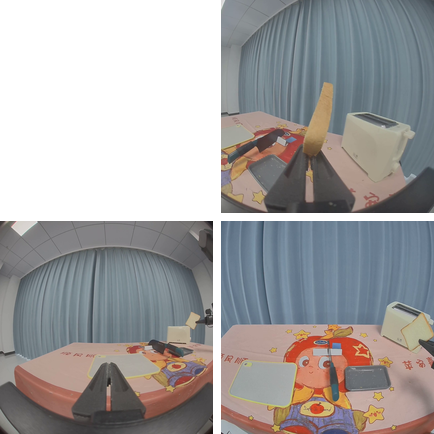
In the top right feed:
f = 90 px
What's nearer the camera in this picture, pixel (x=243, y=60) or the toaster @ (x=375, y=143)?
the toaster @ (x=375, y=143)
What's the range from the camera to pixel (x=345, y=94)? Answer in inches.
about 36.2 in
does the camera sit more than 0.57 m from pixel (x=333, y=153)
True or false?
false
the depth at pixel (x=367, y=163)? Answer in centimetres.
about 23.4 cm
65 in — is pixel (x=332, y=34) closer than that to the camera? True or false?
true
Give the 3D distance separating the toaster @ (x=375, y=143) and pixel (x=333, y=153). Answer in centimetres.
about 17.5 cm
